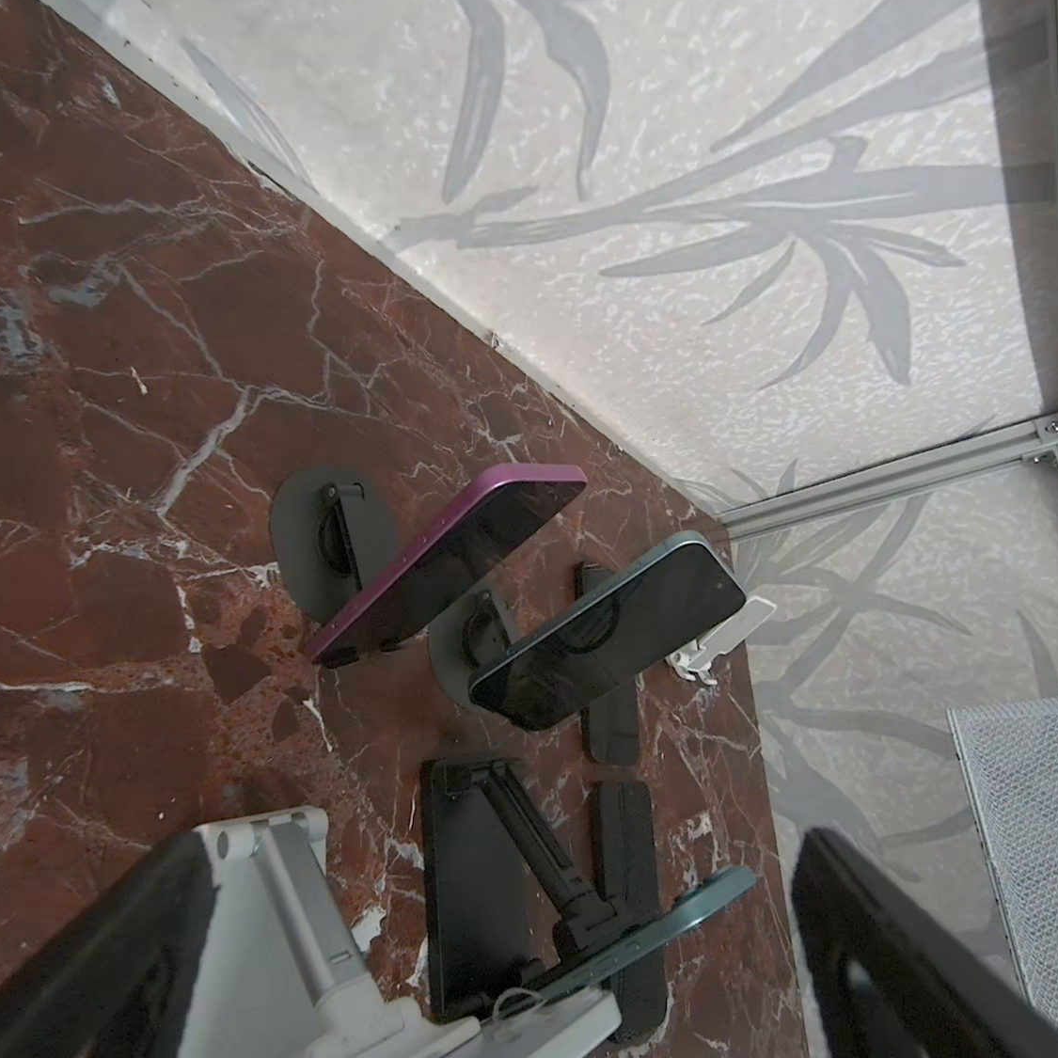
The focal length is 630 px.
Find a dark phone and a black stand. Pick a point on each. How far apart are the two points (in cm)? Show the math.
Dark phone: at (672, 596), depth ≈ 32.0 cm
Black stand: at (610, 737), depth ≈ 48.5 cm
Offset across the image ≈ 12.3 cm
Depth offset = 48.5 − 32.0 = 16.5 cm
Total distance = √(offset across the image² + depth offset²) = √(12.3² + 16.5²) = 20.6 cm
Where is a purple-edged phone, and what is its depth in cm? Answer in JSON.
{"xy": [510, 498], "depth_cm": 24.8}
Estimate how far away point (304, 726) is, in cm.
30.0
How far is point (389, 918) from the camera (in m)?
0.309
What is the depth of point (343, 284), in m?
0.399
